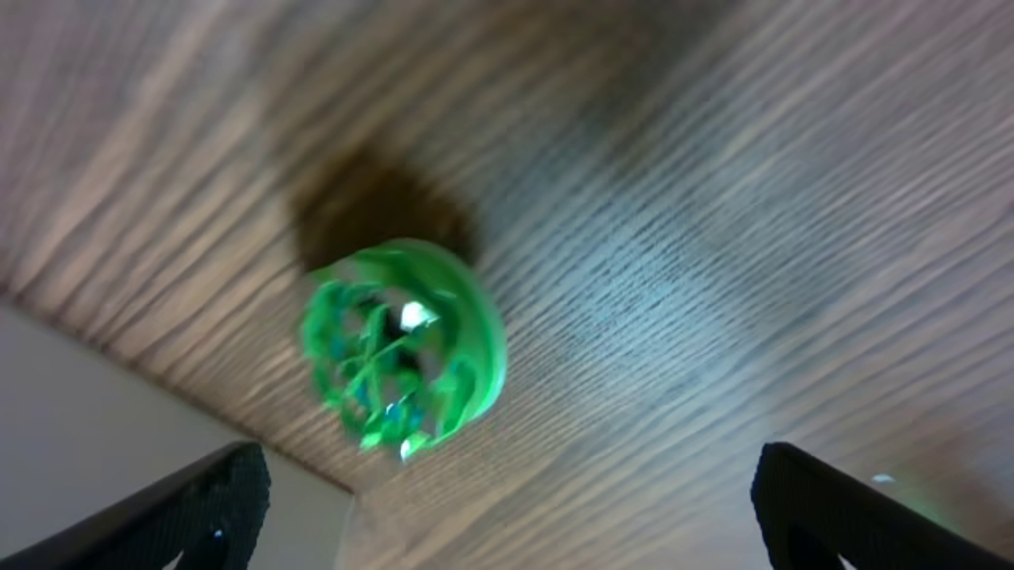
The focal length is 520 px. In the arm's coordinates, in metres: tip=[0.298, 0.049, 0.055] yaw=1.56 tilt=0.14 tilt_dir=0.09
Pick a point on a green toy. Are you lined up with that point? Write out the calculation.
Green toy: at (403, 326)
Spot straight below the gripper: (500, 358)
Gap right in the image ≈ -0.021 m
Gap up in the image ≈ 0.011 m
Image right, in the arm's axes = (cos(yaw), sin(yaw)) = (cos(1.56), sin(1.56)) = (0.011, 1.000)
Image up, in the arm's axes = (-sin(yaw), cos(yaw)) = (-1.000, 0.011)
Move = gap right × image right + gap up × image up = -0.021 × (0.011, 1.000) + 0.011 × (-1.000, 0.011) = (-0.011, -0.021) m
Goal = tip + move = (0.298, 0.049) + (-0.011, -0.021) = (0.287, 0.028) m
Length of the move = √((-0.011)² + (-0.021)²) = 0.024 m
Lined up (within 0.02 m)? 0.024 ≥ 0.02, so no
